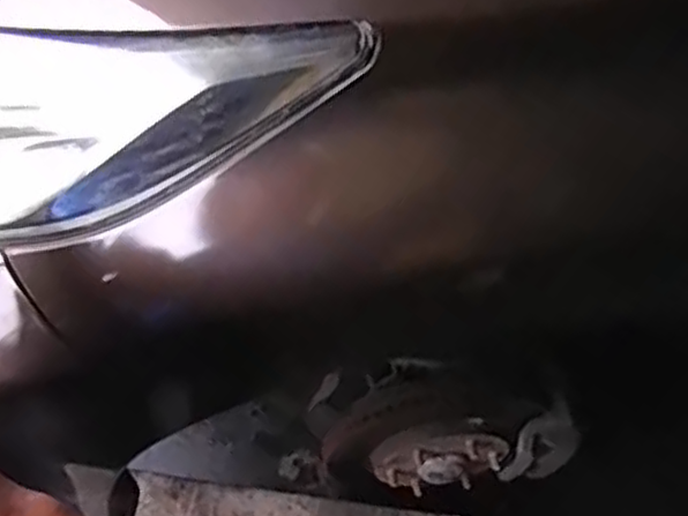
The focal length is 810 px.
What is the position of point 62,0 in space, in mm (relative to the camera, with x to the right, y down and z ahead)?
(-159, -145, 462)

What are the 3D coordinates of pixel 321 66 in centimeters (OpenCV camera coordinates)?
(-1.5, -10.5, 47.5)

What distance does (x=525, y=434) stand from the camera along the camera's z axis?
108.2 cm

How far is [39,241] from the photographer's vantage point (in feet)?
1.705

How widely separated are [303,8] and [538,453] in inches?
31.93

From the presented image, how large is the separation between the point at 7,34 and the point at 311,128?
0.190 m

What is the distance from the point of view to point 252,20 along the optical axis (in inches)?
18.23

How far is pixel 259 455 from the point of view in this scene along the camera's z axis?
1533 mm

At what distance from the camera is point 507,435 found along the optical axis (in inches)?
43.37

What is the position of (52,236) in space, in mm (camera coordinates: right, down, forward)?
(-190, -15, 517)

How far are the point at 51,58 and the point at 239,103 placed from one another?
12.1 centimetres

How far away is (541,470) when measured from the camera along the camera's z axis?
1165 millimetres

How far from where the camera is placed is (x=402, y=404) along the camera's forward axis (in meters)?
1.024

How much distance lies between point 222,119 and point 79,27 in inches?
3.83

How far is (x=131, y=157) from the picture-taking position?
0.496 meters

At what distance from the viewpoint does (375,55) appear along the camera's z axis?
47.5 cm
